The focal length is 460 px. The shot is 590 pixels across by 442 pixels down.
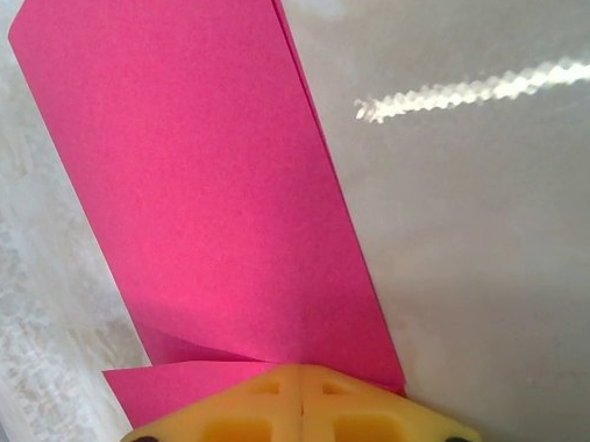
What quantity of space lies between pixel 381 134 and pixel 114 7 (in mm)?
65

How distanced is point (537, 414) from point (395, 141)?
4.1 cm

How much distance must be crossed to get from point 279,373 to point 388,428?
0.023 m

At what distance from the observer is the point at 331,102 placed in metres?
0.065

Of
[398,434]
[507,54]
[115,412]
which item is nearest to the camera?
[507,54]

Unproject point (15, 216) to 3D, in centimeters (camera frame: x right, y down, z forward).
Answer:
(-11.8, -0.2, 19.5)

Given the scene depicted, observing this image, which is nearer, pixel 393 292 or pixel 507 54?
pixel 507 54

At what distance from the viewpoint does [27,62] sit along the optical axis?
0.427 ft

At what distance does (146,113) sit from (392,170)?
59 millimetres

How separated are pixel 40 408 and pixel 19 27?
0.292 meters

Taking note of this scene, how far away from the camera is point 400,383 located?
7.5 centimetres

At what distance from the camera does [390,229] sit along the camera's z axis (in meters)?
0.066

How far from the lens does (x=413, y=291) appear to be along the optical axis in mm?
67

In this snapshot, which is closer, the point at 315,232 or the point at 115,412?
the point at 315,232

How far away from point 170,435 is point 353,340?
1.27 inches

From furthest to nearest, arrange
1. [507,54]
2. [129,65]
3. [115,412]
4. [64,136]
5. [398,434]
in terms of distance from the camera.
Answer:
1. [115,412]
2. [64,136]
3. [129,65]
4. [398,434]
5. [507,54]

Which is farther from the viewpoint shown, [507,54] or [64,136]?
[64,136]

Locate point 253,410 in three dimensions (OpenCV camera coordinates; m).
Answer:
(-0.006, 0.029, 0.072)

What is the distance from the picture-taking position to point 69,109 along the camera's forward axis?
0.400 feet

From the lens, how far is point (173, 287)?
117mm

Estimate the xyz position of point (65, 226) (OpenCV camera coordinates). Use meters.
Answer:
(-0.078, 0.002, 0.157)

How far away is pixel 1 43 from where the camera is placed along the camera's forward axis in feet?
0.455

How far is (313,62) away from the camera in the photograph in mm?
64
